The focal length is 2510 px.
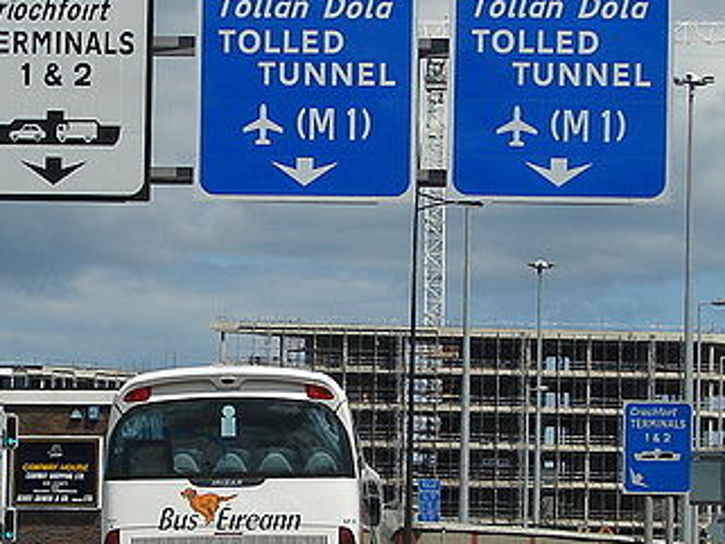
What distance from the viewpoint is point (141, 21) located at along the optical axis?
28.3 metres

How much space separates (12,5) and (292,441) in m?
5.88

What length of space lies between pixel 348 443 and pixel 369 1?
4.99 metres

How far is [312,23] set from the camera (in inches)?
1103

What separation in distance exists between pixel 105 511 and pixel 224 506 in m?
1.45

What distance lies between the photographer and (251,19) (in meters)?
28.0

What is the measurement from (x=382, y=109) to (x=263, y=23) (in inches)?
65.7

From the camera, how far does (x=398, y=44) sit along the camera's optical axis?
27.9m

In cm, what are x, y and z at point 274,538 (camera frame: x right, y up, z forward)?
(-98, -296, 2789)

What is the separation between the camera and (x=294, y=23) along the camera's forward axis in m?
28.0

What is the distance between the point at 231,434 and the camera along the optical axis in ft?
92.2

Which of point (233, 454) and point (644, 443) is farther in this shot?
point (644, 443)

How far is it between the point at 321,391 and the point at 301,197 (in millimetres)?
2428

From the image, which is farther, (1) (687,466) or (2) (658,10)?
(1) (687,466)

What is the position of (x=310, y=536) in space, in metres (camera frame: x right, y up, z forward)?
(-0.58, -2.93, 27.90)

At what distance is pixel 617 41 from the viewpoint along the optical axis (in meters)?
28.1

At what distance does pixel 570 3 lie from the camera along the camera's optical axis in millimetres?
28186

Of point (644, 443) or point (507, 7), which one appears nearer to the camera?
point (507, 7)

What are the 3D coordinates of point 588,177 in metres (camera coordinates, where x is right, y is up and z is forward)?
(2.45, 1.03, 27.56)

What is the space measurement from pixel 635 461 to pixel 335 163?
34.8 m

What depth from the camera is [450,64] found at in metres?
28.5
